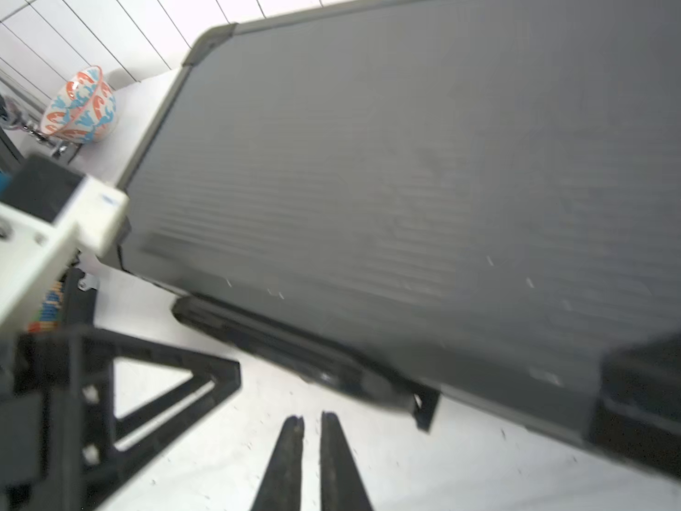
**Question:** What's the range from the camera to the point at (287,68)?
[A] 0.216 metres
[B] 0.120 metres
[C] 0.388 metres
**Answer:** A

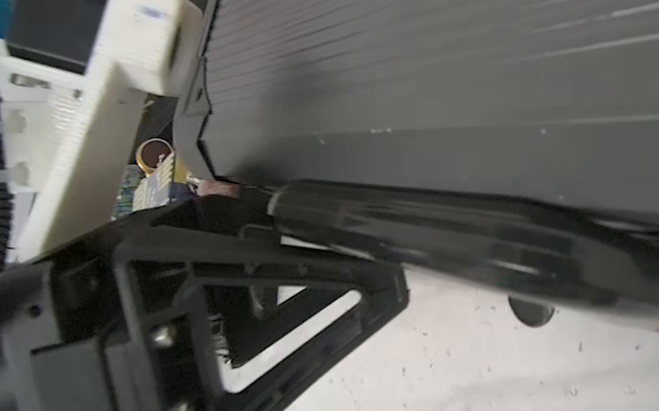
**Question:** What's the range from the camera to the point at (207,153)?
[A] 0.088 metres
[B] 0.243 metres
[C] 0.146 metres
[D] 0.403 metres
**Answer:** B

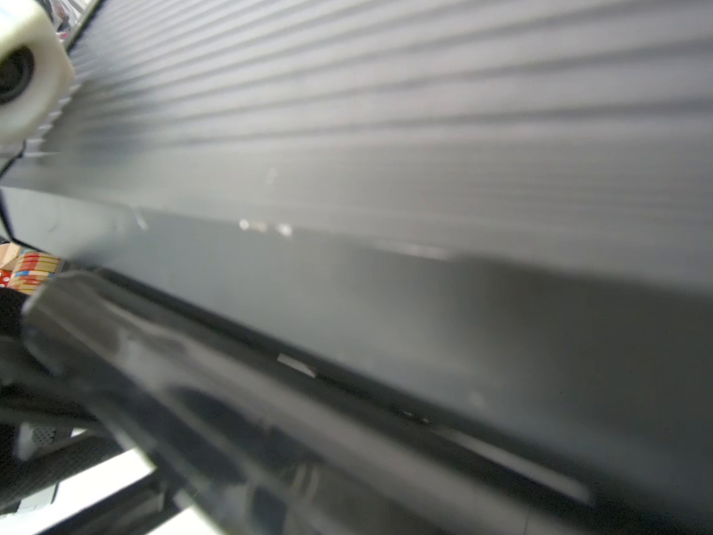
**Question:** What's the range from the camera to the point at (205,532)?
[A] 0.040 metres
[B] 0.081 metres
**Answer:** B

